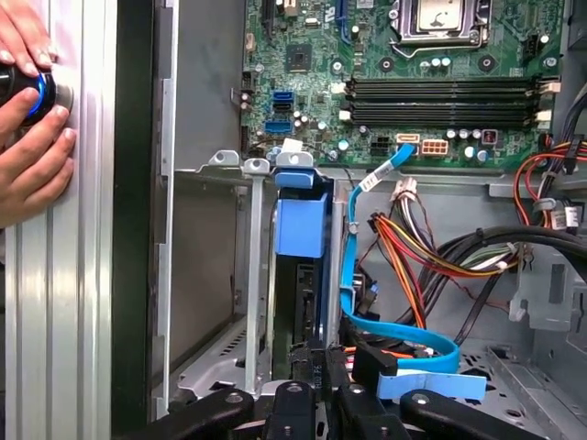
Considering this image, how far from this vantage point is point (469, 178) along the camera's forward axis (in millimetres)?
294

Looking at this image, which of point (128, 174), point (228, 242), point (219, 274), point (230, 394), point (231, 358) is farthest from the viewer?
point (228, 242)

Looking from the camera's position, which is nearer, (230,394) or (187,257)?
(230,394)

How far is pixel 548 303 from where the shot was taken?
0.240m

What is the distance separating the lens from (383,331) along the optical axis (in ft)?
0.690

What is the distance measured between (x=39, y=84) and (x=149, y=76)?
0.254 m

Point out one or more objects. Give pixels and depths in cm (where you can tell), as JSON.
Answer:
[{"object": "disk", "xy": [301, 229], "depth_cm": 16.9}, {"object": "flat blue cable", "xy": [396, 331]}, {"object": "blue-ringed knob", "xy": [49, 93], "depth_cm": 34.7}, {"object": "motherboard", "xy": [413, 73], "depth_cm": 28.9}, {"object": "grey cage", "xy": [220, 275], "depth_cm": 29.9}]

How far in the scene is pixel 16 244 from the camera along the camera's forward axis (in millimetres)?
392

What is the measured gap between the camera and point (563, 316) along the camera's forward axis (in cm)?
23.7

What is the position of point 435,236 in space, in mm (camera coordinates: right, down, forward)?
(119, 10, 303)

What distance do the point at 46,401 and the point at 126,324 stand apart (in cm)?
33.1

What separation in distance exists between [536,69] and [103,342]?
46.7 centimetres

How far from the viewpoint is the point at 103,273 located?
1.226ft

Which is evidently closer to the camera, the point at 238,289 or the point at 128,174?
the point at 128,174

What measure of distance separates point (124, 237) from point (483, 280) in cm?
27.0

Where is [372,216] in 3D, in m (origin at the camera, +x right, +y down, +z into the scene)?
(0.060, -0.006, 0.276)

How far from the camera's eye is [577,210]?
23.2 centimetres

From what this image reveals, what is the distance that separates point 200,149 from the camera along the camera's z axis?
253 mm
